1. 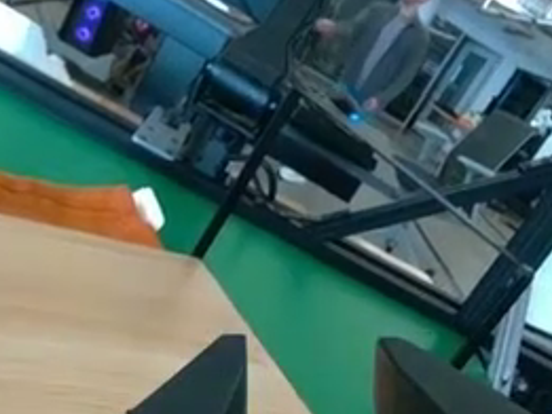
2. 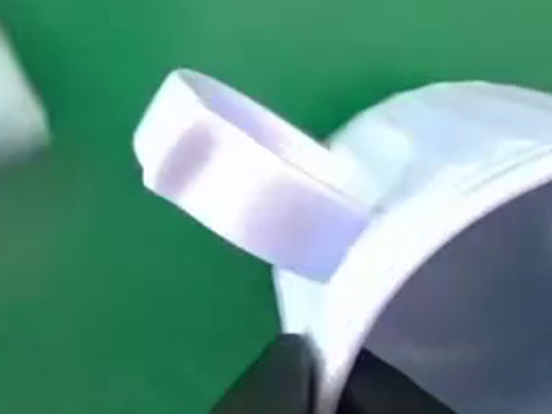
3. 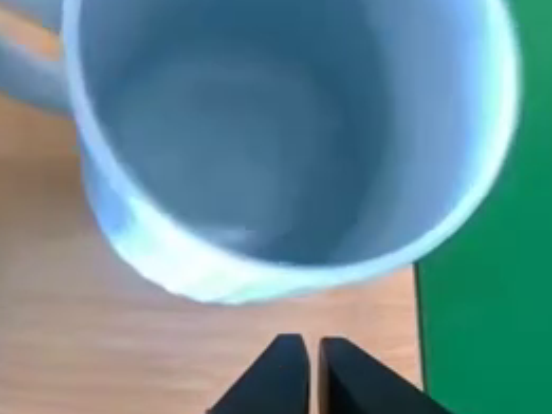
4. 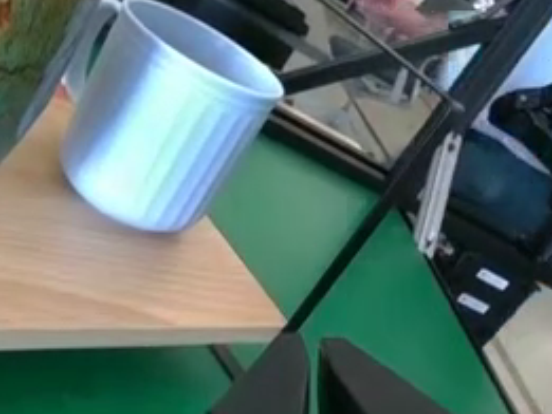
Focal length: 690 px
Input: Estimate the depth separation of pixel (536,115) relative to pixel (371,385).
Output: 79.7 centimetres
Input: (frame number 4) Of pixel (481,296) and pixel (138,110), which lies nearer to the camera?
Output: Pixel (138,110)
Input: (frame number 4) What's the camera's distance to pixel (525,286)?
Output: 93.8 centimetres
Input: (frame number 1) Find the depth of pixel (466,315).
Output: 88.3 centimetres
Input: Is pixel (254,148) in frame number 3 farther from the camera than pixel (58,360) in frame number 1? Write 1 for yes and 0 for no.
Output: 0
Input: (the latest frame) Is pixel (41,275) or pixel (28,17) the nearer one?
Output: Pixel (28,17)
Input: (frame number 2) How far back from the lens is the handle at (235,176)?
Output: 11.0 centimetres
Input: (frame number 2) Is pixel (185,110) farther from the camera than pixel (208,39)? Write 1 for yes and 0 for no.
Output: 0
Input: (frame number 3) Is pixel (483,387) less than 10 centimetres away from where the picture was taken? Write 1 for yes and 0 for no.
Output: 0
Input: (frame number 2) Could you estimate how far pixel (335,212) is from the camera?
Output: 11.0 centimetres
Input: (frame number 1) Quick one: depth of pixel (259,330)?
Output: 62.9 centimetres
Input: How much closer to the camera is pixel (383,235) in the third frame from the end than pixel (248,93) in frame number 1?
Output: 63.7 centimetres
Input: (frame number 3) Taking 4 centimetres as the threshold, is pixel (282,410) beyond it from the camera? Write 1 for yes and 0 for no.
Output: 1
